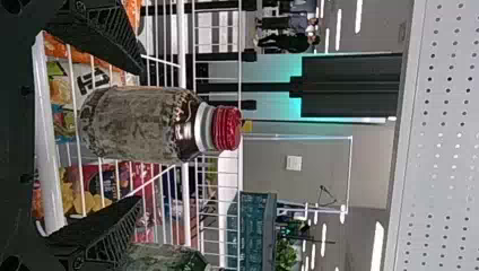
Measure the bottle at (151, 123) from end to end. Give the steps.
True span ≈ 13.4 cm
Endpoints: (78, 118), (239, 130)
Span in pixels = √((239 − 78)² + (130 − 118)²) = 161 px
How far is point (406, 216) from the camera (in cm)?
37.9
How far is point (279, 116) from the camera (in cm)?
207.4
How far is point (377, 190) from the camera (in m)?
1.977
